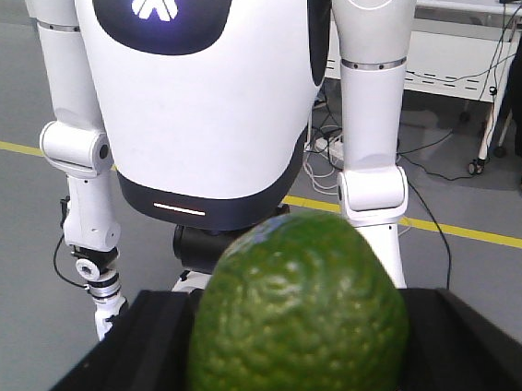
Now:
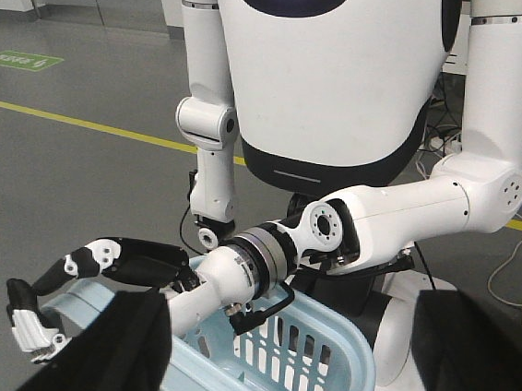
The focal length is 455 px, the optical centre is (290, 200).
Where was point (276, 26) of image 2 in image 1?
[146, 62]
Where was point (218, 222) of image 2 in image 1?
[97, 252]
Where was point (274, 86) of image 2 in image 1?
[148, 120]
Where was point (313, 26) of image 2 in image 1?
[185, 64]
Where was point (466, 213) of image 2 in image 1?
hidden
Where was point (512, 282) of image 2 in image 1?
hidden
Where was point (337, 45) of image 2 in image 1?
[211, 84]
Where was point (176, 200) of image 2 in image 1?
[51, 215]
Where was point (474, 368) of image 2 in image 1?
on the gripper
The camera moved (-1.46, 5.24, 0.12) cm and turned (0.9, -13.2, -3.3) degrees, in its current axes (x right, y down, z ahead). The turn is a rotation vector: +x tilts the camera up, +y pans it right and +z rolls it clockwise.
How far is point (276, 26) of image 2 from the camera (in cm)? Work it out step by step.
In image 1: (146, 62)
Lens distortion: small
Without the rotation = (146, 62) rotated by (-0.9, 13.2, 3.3) degrees = (263, 71)
Disparity in y = 71 − 26 = 45 px
Pixels from centre = 71 − 200 = -129 px
Depth = (focal length × move down − pixels from centre × move ahead) ÷ disparity = (455 × 5.24 − (-129) × 0.12) ÷ 45 = (2384.2 − (-15.48)) ÷ 45 = 2399.68 ÷ 45 = 53.3 cm
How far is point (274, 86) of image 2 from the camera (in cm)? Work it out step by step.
In image 1: (148, 120)
Lens distortion: small
Without the rotation = (148, 120) rotated by (-0.9, 13.2, 3.3) degrees = (262, 126)
Disparity in y = 126 − 86 = 40 px
Pixels from centre = 126 − 200 = -74 px
Depth = (focal length × move down − pixels from centre × move ahead) ÷ disparity = (455 × 5.24 − (-74) × 0.12) ÷ 40 = (2384.2 − (-8.88)) ÷ 40 = 2393.08 ÷ 40 = 59.8 cm
